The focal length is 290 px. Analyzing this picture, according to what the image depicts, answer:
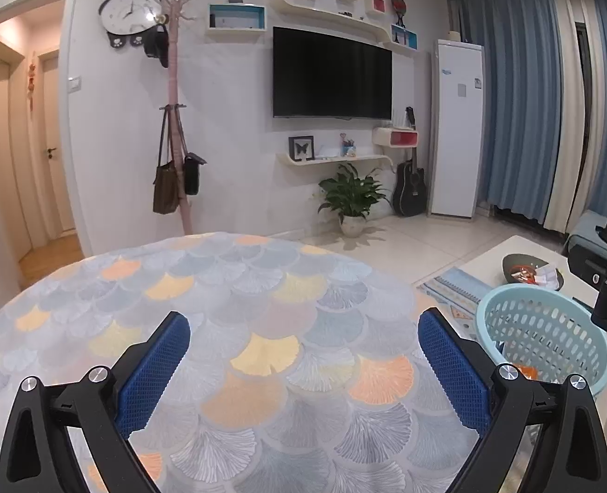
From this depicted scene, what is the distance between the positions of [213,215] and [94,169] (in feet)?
2.75

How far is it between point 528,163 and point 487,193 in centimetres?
58.1

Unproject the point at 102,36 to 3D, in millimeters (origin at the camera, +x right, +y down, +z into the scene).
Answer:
(-1161, -1177, 979)

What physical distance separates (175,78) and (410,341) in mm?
1510

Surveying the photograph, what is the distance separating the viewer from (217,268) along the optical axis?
1.102 feet

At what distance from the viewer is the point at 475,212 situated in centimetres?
261.5

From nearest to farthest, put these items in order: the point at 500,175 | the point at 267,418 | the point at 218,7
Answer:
1. the point at 267,418
2. the point at 218,7
3. the point at 500,175

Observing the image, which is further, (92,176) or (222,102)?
(222,102)

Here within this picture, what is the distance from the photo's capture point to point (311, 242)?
6.915ft

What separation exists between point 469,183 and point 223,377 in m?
2.75

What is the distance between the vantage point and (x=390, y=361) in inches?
8.20

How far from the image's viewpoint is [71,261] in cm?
180.8

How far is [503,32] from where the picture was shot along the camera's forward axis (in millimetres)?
1662

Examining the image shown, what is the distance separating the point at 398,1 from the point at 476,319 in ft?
9.07

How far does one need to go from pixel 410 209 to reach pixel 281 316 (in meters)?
2.57

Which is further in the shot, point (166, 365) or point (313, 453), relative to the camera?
point (313, 453)

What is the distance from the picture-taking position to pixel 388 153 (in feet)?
7.71

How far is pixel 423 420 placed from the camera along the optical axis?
0.16 metres

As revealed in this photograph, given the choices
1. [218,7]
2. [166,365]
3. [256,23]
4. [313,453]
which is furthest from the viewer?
[256,23]

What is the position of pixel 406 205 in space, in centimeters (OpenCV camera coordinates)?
(96.6, -37.9, 253.8)

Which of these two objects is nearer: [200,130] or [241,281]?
[241,281]

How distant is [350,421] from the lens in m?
0.16

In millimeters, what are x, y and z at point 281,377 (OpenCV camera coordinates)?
(-17, 99, 199)
